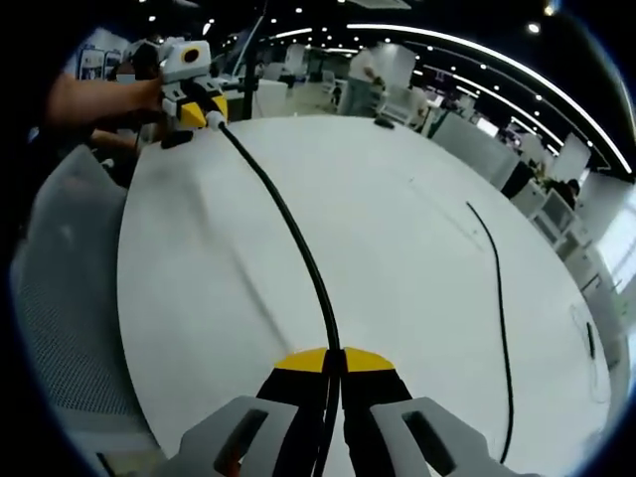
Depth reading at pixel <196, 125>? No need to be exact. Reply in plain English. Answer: The distance between the lens and pixel <196, 125> is 18 cm.
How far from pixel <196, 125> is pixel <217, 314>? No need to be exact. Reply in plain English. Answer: The distance separating pixel <217, 314> and pixel <196, 125> is roughly 21 cm.
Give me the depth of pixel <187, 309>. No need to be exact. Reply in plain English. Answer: Relative to the camera, pixel <187, 309> sits at a depth of 18 cm.
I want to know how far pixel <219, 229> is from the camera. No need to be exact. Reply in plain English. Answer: The depth of pixel <219, 229> is 26 cm.
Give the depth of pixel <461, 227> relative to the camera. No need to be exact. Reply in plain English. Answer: The distance from the camera to pixel <461, 227> is 39 cm.
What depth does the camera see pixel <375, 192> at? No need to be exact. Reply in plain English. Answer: The range from the camera to pixel <375, 192> is 40 cm.
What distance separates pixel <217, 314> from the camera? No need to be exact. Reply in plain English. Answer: In this image, the depth of pixel <217, 314> is roughly 19 cm.
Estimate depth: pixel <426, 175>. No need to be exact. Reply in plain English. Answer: Measured from the camera, pixel <426, 175> is 53 cm away.
